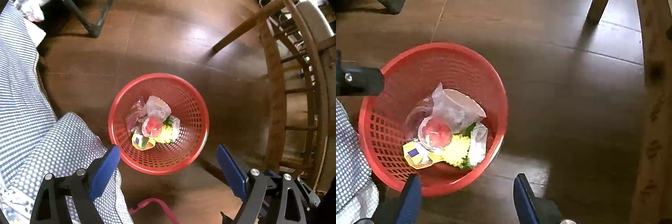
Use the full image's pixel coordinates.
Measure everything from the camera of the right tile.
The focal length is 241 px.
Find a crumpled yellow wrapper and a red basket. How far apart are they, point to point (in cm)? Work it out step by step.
Crumpled yellow wrapper: pixel (417, 156), depth ≈ 38.9 cm
Red basket: pixel (382, 134), depth ≈ 35.2 cm
Difference across the image ≈ 6.1 cm
Depth difference = 38.9 - 35.2 = 3.7 cm
Total distance = √(difference across the image² + depth difference²) = √(6.1² + 3.7²) = 7.1 cm
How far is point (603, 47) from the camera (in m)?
0.46
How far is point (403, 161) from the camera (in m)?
0.37
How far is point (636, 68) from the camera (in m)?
0.43
